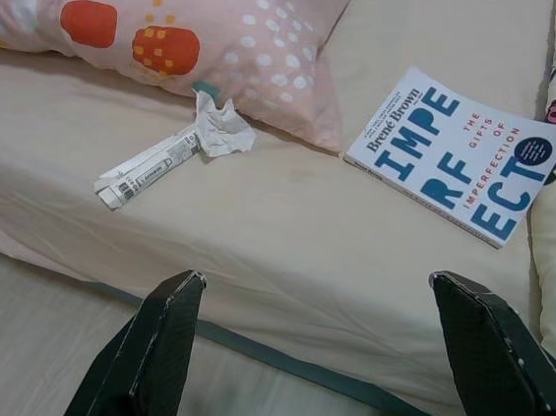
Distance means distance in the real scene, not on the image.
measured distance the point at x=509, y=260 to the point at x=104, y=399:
444 mm
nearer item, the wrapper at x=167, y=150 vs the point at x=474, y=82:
the wrapper at x=167, y=150
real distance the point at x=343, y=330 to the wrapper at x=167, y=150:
278 mm
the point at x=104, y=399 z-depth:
66 mm
